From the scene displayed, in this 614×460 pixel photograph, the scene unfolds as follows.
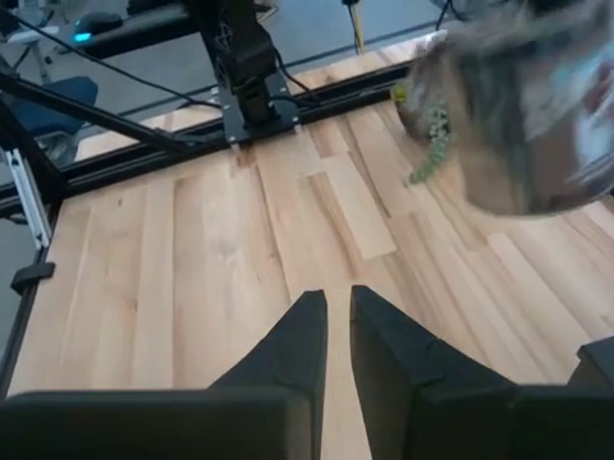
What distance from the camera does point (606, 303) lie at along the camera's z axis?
15.55 inches

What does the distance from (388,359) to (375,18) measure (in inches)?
131.43

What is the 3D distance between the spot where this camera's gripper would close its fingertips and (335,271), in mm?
373

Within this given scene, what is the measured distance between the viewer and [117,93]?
269.8 cm

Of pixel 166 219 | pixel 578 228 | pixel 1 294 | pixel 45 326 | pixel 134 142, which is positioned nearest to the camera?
pixel 578 228

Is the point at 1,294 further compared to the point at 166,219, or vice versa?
the point at 1,294

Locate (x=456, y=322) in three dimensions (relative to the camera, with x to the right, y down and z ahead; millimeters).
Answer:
(147, 92, 410)

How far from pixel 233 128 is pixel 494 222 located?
1.398 feet

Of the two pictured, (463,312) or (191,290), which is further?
(191,290)

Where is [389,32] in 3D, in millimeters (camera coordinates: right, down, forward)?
(555, -1331, 2795)

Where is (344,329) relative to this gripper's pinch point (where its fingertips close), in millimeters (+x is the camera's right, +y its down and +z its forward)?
(30, 83, 318)

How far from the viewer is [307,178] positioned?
0.602 metres

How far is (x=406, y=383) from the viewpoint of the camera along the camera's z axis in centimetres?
6.6

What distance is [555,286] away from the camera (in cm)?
41.6

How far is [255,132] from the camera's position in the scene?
0.673 metres

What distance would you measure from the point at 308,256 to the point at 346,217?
7.4cm

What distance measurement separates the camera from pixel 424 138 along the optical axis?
604mm

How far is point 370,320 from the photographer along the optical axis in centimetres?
8.5

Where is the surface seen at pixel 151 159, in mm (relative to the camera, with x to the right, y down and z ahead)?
(-261, -119, 690)

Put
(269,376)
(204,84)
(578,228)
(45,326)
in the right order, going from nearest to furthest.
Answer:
(269,376)
(578,228)
(45,326)
(204,84)

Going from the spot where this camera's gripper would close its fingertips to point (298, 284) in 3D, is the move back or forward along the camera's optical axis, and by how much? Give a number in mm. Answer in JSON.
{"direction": "forward", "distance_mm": 369}

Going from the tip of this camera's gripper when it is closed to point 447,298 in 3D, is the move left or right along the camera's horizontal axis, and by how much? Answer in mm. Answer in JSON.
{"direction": "right", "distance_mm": 136}

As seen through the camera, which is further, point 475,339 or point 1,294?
point 1,294

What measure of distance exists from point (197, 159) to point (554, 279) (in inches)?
21.24

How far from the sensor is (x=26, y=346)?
490 millimetres

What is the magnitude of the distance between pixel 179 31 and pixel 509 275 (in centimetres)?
100.6

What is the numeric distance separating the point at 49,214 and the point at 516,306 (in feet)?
2.221
